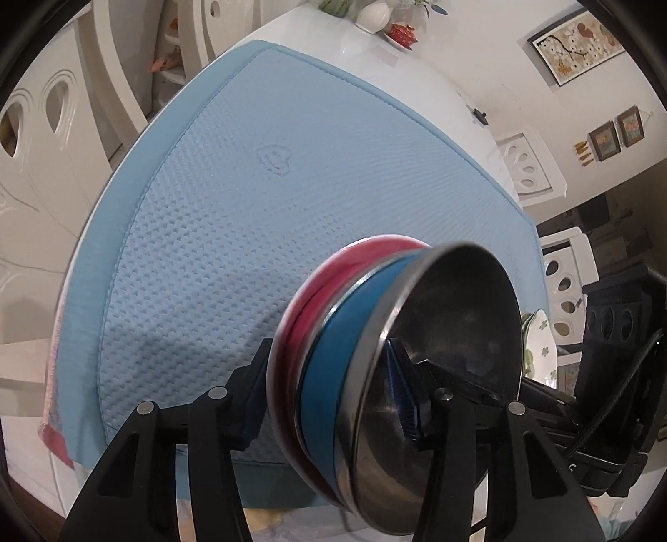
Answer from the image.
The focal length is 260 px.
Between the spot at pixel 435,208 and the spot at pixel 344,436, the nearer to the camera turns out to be the spot at pixel 344,436.
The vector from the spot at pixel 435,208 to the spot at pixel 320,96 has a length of 0.177 m.
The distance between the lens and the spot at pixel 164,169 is 0.132 m.
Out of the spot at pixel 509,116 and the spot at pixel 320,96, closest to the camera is the spot at pixel 320,96.
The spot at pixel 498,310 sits 0.136 m from the camera.
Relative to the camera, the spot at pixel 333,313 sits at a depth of 0.103 m.
